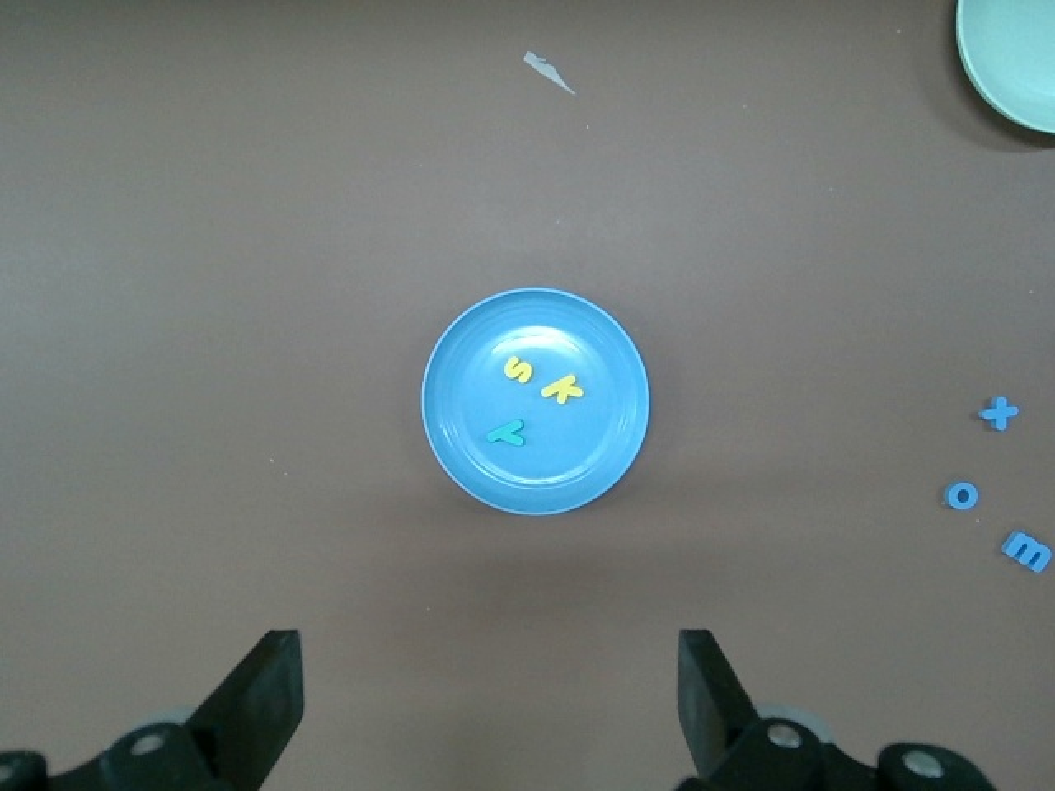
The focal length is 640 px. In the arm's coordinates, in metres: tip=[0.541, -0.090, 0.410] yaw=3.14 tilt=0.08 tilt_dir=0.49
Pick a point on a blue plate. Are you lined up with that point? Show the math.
Blue plate: at (452, 355)
Going straight down, the gripper lands at: (552, 415)
Error right in the image ≈ -0.087 m
Error up in the image ≈ 0.056 m
Image right, in the arm's axes = (cos(yaw), sin(yaw)) = (cos(3.14), sin(3.14)) = (-1.000, 0.002)
Image up, in the arm's axes = (-sin(yaw), cos(yaw)) = (-0.002, -1.000)
Move = error right × image right + error up × image up = -0.087 × (-1.000, 0.002) + 0.056 × (-0.002, -1.000) = (0.087, -0.056) m
Goal = tip + move = (0.541, -0.090) + (0.087, -0.056) = (0.628, -0.146) m
Length of the move = √(0.087² + (-0.056)²) = 0.103 m
Lined up (within 0.02 m)? 0.103 ≥ 0.02, so no
